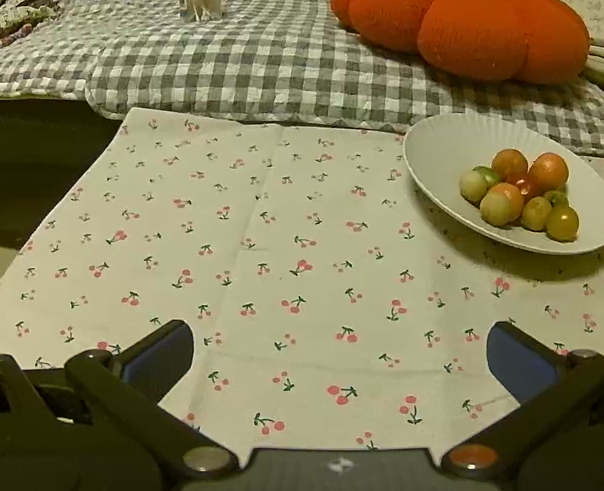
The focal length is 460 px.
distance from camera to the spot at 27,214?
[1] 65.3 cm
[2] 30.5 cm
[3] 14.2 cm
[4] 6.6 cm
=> 1
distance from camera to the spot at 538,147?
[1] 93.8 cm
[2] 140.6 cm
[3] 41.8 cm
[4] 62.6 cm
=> 3
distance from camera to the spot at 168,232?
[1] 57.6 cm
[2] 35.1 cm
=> 2
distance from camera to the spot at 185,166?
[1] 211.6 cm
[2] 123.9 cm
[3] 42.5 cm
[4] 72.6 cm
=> 3
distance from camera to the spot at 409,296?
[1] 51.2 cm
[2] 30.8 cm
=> 2
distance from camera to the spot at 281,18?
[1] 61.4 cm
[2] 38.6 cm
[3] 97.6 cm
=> 1
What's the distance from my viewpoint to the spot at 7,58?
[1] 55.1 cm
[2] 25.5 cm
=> 1
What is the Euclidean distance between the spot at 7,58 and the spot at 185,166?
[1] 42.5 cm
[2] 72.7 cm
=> 1
